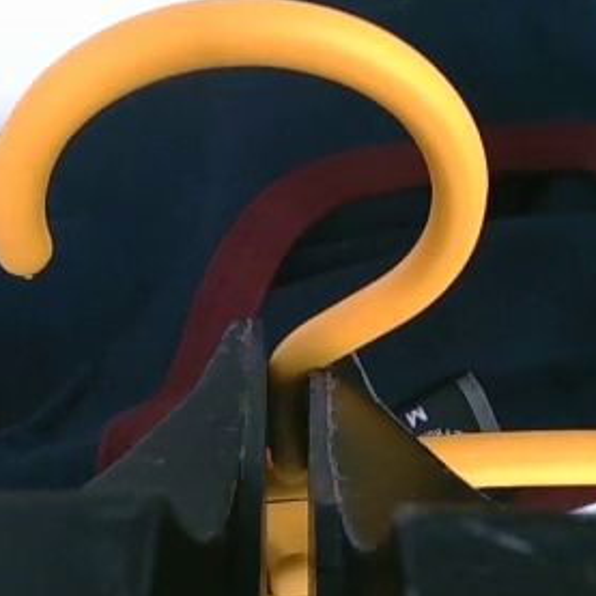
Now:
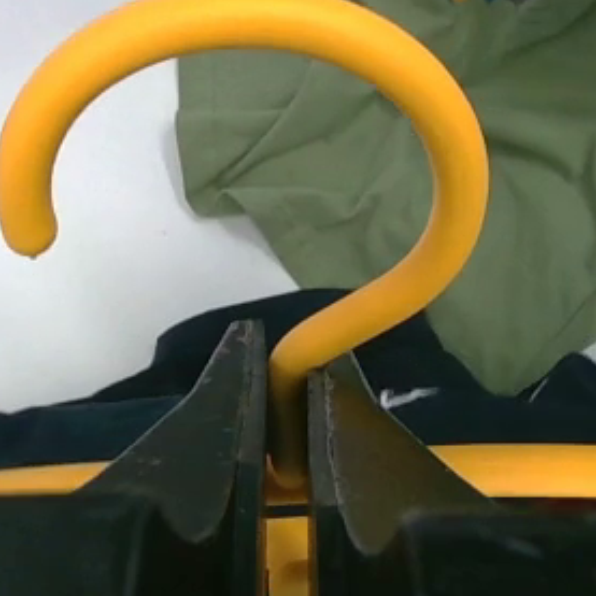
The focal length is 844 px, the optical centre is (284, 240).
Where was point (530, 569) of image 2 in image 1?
on the gripper
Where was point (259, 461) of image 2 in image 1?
on the gripper
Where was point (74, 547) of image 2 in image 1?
on the gripper
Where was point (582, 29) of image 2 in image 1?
out of view
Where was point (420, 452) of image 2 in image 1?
on the gripper
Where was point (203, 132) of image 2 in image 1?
out of view
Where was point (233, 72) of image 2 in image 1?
out of view
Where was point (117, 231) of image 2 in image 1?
out of view
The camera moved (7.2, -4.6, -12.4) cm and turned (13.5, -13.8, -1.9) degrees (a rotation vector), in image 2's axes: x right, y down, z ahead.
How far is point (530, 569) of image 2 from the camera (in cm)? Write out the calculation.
In image 1: it moves with the camera, so can't triangulate
Depth ≈ 3.2 cm
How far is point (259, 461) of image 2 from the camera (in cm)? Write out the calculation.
In image 1: it moves with the camera, so can't triangulate
Depth ≈ 8.9 cm
